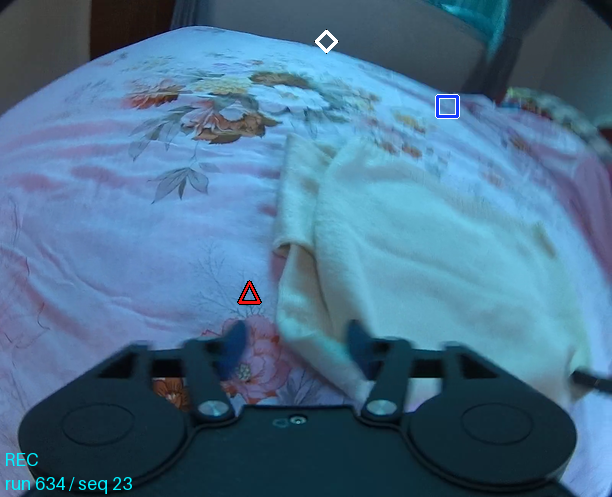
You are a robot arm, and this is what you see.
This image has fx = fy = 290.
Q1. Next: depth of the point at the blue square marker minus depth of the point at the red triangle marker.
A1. 52.4 cm

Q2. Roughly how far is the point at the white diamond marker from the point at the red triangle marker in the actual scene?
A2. 175.2 cm

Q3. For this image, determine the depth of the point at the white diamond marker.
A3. 132.4 cm

